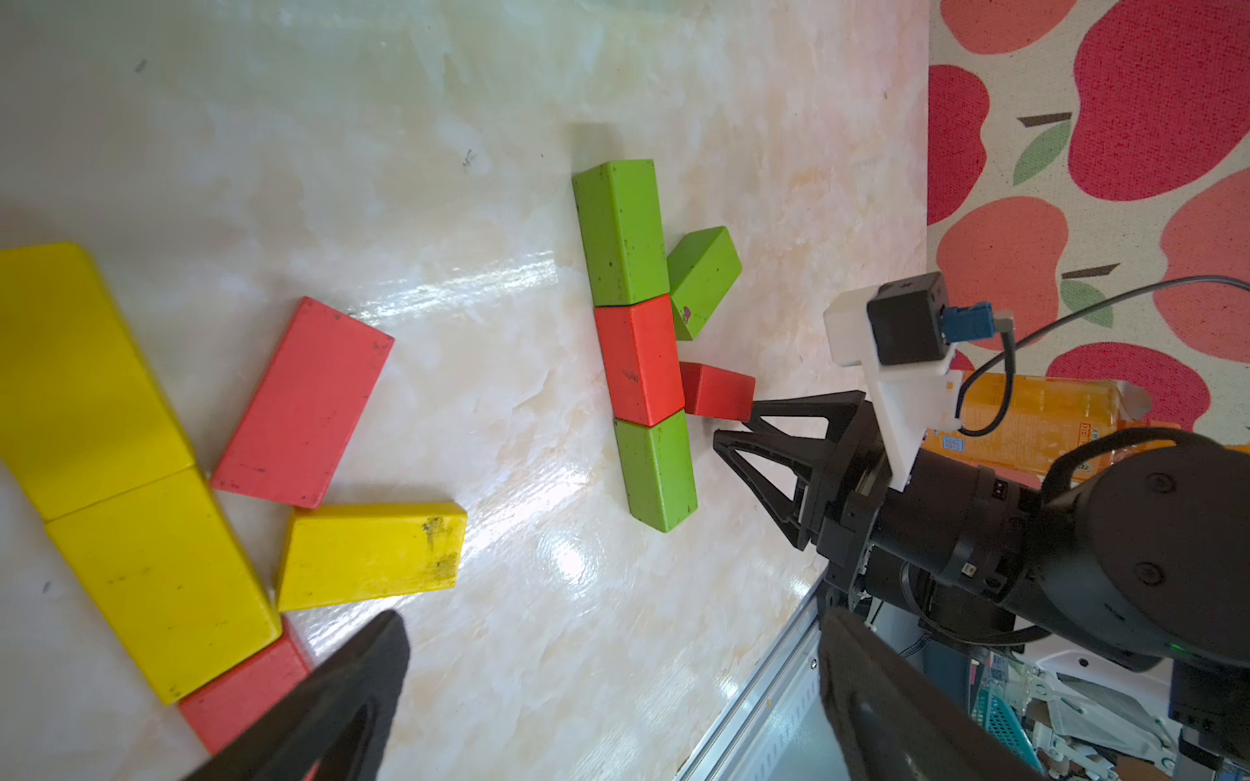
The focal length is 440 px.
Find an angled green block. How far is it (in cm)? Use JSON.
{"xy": [705, 267], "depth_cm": 24.4}
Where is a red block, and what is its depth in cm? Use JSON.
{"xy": [280, 462], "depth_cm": 14.0}
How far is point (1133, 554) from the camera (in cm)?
16.3
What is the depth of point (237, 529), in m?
0.145
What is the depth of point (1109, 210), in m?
0.489
